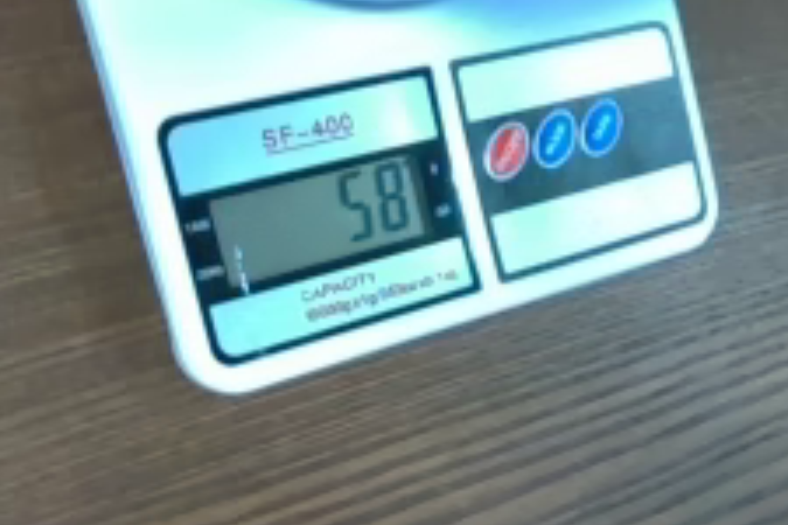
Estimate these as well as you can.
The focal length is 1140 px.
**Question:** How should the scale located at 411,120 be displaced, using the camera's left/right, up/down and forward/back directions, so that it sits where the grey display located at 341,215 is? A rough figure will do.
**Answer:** left by 0.02 meters, then down by 0.02 meters, then back by 0.01 meters

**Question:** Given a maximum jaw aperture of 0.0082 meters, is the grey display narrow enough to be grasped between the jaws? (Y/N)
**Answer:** N

